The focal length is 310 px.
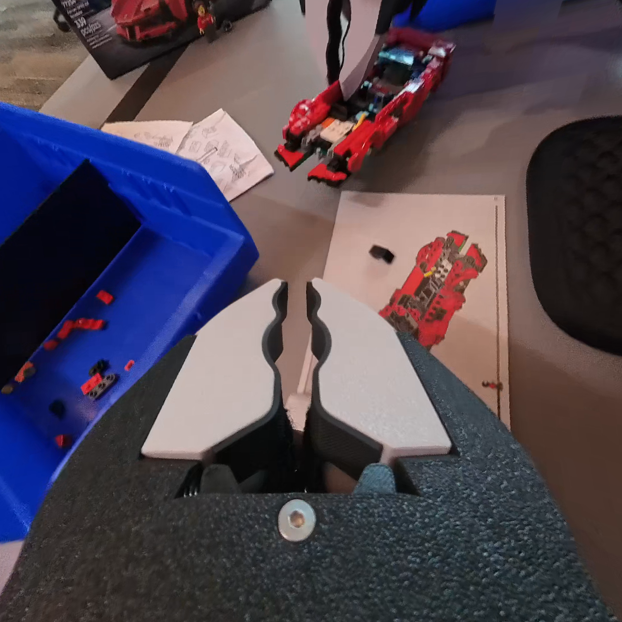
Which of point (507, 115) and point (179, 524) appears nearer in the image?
point (179, 524)

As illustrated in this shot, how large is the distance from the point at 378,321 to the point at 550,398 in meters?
0.153

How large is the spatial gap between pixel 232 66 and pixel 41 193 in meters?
0.276

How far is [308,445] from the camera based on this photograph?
0.628ft

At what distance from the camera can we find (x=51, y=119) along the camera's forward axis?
21.8 centimetres

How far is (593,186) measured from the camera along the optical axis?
0.215 m

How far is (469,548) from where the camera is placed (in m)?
0.048

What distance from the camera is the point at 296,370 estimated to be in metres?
0.220

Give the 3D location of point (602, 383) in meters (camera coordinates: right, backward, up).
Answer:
(0.165, -0.186, -0.041)

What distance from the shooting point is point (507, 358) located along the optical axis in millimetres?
200

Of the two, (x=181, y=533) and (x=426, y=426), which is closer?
(x=181, y=533)

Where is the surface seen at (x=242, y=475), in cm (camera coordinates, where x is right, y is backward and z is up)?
(-1.6, -7.3, -3.8)

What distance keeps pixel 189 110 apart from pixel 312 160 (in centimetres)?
19.4

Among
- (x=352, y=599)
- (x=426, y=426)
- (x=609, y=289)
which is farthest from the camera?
(x=609, y=289)

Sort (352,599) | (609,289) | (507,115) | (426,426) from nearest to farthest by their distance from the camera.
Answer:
(352,599) → (426,426) → (609,289) → (507,115)

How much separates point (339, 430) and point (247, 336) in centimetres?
4.0

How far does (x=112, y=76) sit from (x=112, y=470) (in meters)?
0.581

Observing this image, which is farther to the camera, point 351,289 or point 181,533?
point 351,289

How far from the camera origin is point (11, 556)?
0.202 m

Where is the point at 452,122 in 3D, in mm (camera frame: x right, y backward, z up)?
(128, -286, 172)

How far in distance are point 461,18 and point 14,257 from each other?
0.471 meters

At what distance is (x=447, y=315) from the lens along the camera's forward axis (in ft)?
0.710

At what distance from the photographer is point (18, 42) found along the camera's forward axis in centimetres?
232.5
